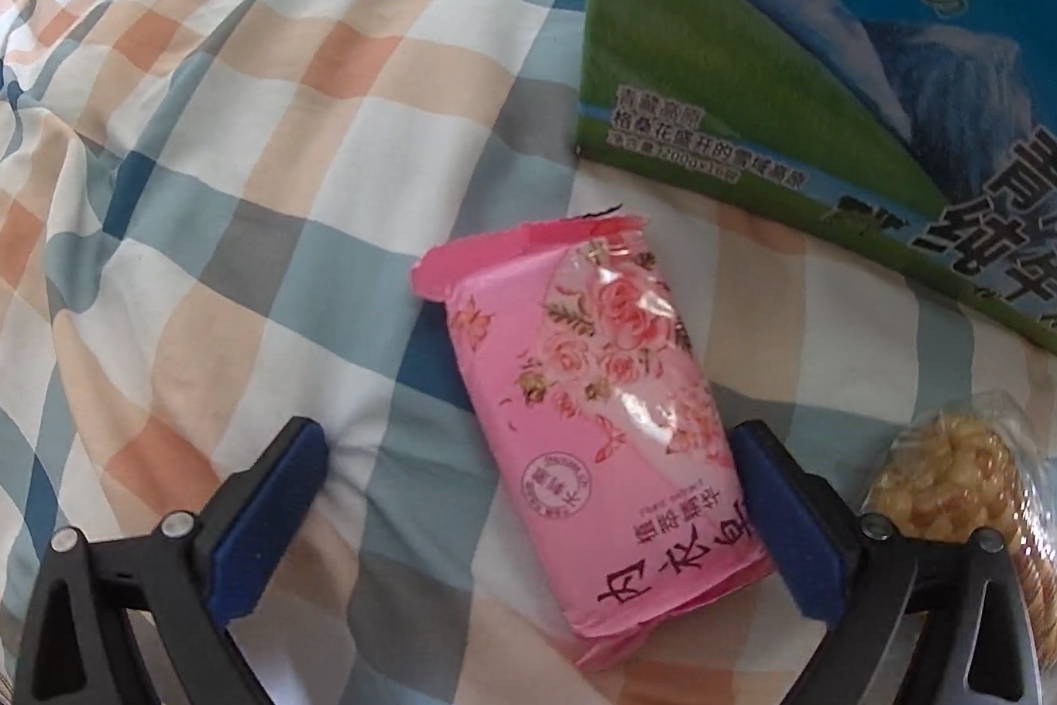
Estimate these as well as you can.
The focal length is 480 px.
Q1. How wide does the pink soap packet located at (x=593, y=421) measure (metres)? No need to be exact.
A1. I'd put it at 0.05 m.

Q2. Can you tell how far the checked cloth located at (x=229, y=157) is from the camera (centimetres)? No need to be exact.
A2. I'd estimate 13 cm.

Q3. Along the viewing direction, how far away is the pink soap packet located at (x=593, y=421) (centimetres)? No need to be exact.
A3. Roughly 9 cm from the viewpoint.

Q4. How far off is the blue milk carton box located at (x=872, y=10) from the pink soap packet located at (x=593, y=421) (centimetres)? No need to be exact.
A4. About 10 cm, straight-line.

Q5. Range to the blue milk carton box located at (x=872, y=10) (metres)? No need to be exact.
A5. 0.06 m from the camera.

